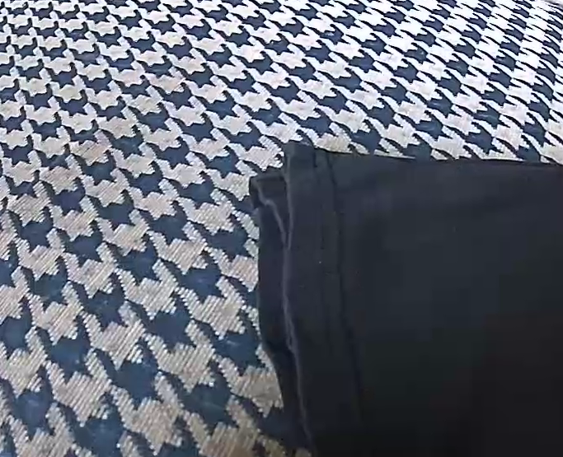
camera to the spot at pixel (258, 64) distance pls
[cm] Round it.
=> 33
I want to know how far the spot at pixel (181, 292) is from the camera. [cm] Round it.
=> 21
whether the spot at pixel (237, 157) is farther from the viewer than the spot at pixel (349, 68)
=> no
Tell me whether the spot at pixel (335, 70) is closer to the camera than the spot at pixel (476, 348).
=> no
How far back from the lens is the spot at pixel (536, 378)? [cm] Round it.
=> 17
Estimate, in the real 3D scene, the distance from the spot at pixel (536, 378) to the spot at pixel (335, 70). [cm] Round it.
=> 21
